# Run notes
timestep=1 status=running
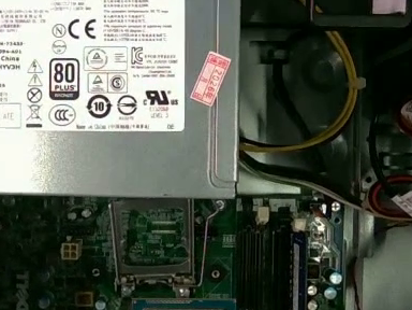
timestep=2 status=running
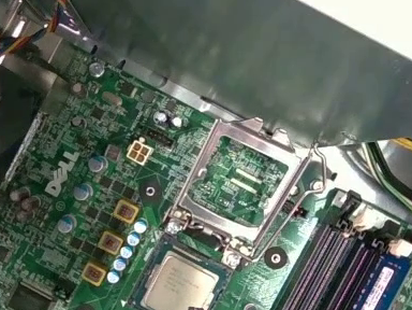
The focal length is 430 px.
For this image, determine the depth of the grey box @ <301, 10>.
Approx. 9.2 cm.

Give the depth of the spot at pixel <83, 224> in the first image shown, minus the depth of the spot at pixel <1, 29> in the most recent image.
8.0 cm.

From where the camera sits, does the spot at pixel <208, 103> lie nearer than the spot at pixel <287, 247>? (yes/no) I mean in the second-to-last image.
Yes.

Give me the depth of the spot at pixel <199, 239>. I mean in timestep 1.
Approx. 26.5 cm.

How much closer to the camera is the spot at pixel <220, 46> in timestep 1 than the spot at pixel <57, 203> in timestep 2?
9.3 cm.

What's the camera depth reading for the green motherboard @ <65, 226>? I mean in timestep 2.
Approx. 21.2 cm.

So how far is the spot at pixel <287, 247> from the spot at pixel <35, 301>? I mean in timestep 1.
Approx. 16.1 cm.

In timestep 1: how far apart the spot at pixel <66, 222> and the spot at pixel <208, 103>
Approx. 16.9 cm.

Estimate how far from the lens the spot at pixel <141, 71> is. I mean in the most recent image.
Approx. 23.5 cm.

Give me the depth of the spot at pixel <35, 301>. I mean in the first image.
Approx. 25.4 cm.

